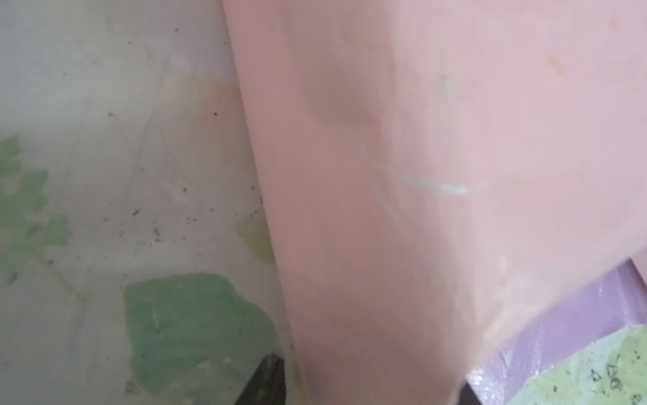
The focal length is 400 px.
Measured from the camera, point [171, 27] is 11.2 cm away.
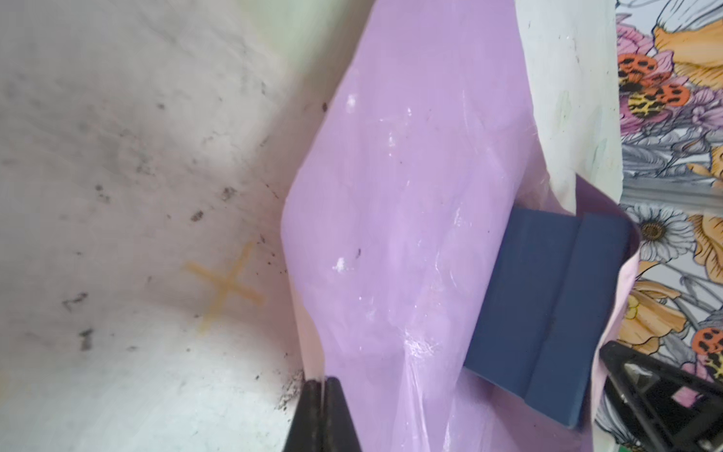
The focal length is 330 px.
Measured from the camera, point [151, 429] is 9.7 cm away.
